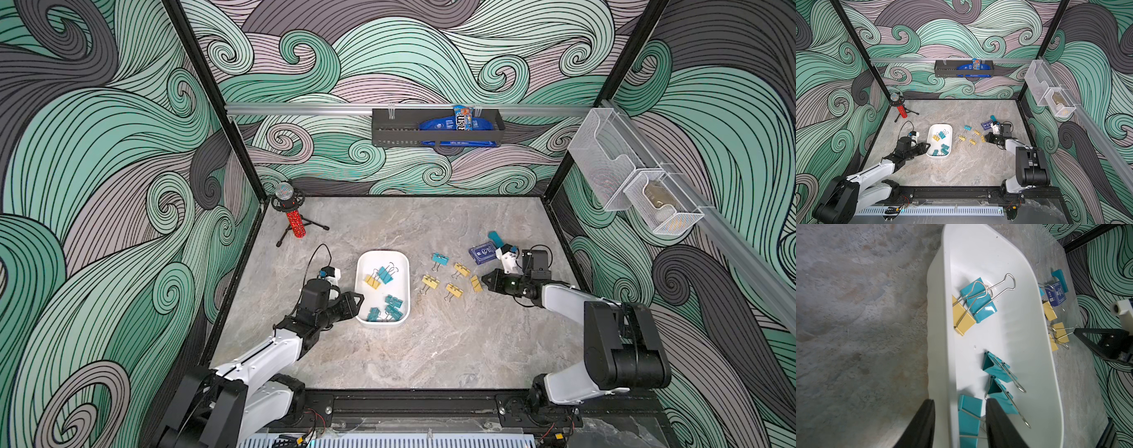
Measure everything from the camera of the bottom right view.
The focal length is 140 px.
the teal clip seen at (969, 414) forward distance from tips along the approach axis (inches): 1
